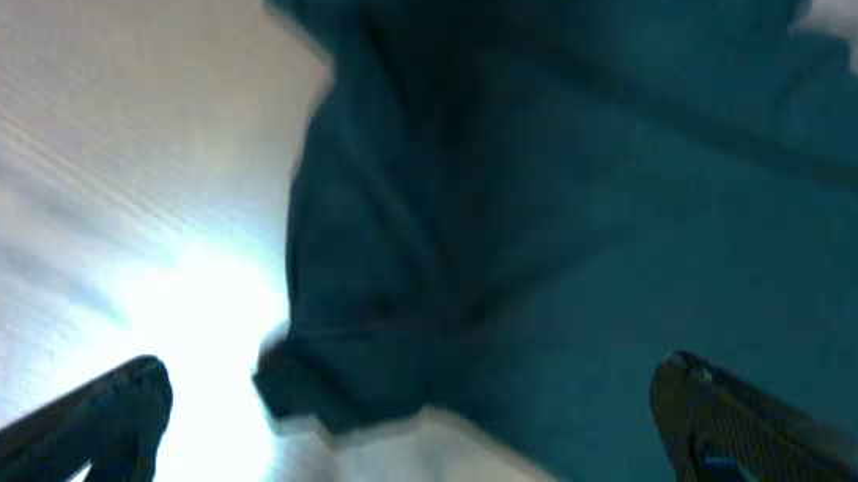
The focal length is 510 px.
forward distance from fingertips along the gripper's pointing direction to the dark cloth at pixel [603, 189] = 27 cm.
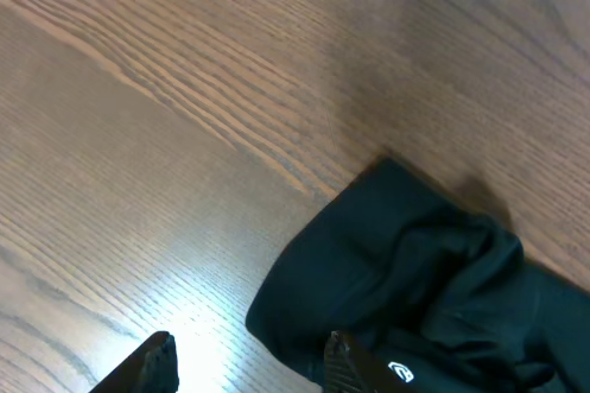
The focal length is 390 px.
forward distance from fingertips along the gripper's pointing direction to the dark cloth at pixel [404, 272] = 18 cm.
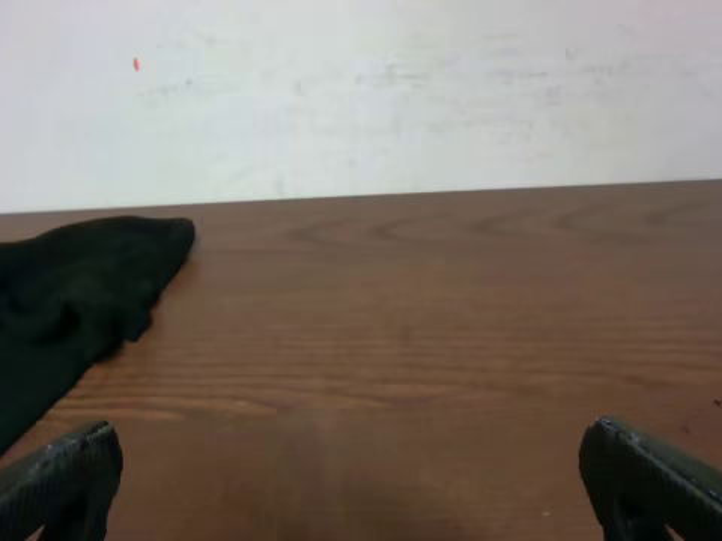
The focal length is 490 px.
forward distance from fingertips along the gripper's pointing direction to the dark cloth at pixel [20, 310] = 25 cm.
